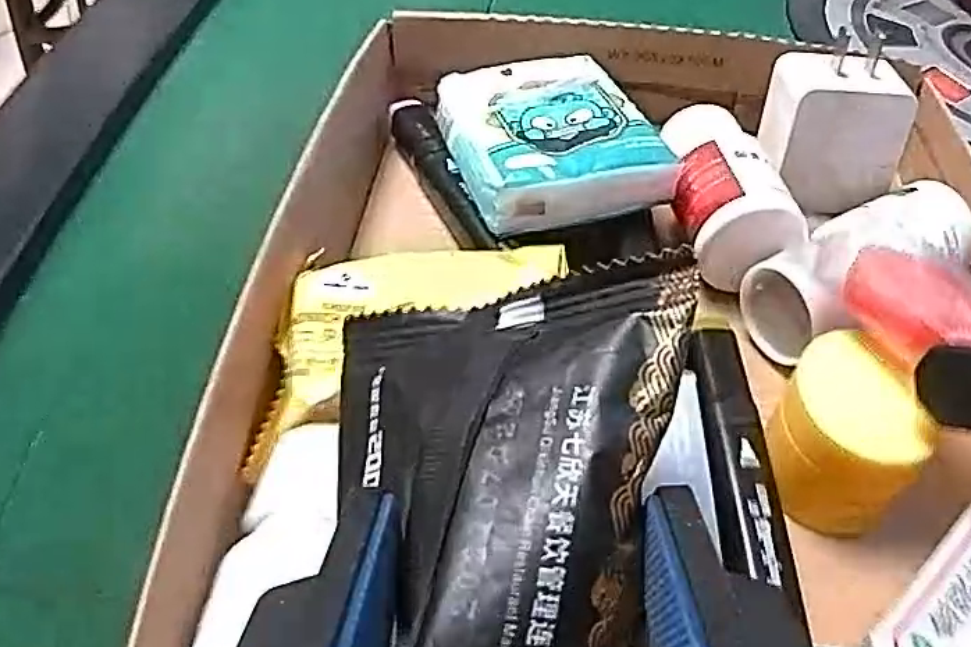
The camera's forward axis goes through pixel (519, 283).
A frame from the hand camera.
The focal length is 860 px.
<question>camera frame is x right, y down, z forward. where is the black packet, in centimeters?</question>
<answer>(-0.2, 3.6, 10.4)</answer>
<question>so where's the tissue pack relative to the camera? x, y, z please, in centimeters, axes x right, y down, z forward.</question>
<answer>(1.1, -3.8, 23.8)</answer>
<question>Determine the vector, in centimeters, from the camera's origin to the yellow jar, with components along x right, y down, z forward.</question>
<answer>(7.0, 3.1, 17.6)</answer>
